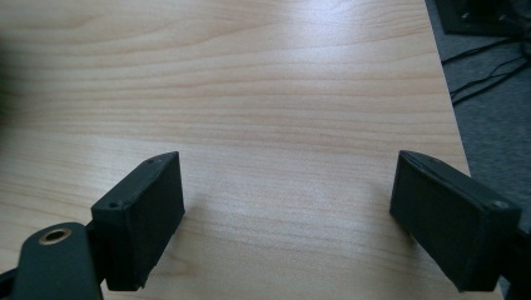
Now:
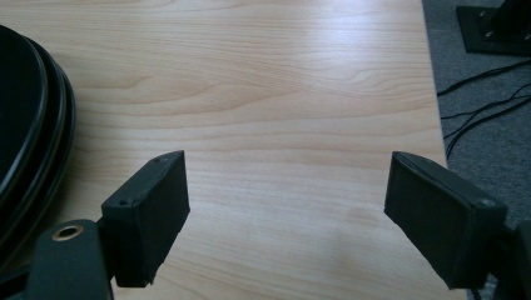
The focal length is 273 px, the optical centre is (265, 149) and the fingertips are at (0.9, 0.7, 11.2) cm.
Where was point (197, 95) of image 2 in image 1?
[156, 32]
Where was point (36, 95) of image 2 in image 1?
out of view
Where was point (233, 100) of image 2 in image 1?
[199, 35]
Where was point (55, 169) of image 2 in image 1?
out of view
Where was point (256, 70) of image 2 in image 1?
[225, 5]
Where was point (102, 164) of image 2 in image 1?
[36, 108]
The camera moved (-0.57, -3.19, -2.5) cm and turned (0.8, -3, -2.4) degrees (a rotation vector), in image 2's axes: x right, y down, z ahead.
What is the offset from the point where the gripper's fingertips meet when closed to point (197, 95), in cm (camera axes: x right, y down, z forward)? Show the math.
In image 1: (156, 32)
Lens distortion: small
Without the rotation = (156, 32) rotated by (-0.8, 3, 2.4) degrees = (178, 35)
Parallax in y = 35 − 95 = -60 px
Pixels from centre = 35 − 149 = -114 px
Depth = (focal length × move down − pixels from centre × move ahead) / parallax = (273 × (-3.19) − (-114) × (-2.5)) / (-60) = (-870.87 − 285) / (-60) = -1155.87 / (-60) = 19.3 cm
Right of the camera = (x − centre x) × depth / focal length = (197 − 265) × 19.3 / 273 = -4.8 cm
Down from the camera = (y − centre y) × depth / focal length = (95 − 149) × 19.3 / 273 = -3.8 cm
Offset = (right, down, depth) − fingertips = (-4.8, -3.8, 19.3) − (0.9, 0.7, 11.2) = (-5.7, -4.5, 8.1) cm
Would closing now pinch that exact spot? no
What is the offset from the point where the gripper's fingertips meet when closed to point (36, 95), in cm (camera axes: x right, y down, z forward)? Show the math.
In image 1: out of view, so can't triangulate
Depth by eye ≈ 13.2 cm
Right of the camera = (x − centre x) × depth / focal length = (36 − 265) × 13.2 / 273 = -11.1 cm
Down from the camera = (y − centre y) × depth / focal length = (95 − 149) × 13.2 / 273 = -2.6 cm
Offset = (right, down, depth) − fingertips = (-11.1, -2.6, 13.2) − (0.9, 0.7, 11.2) = (-12.0, -3.3, 2.0) cm
Would closing now pinch that exact spot? no
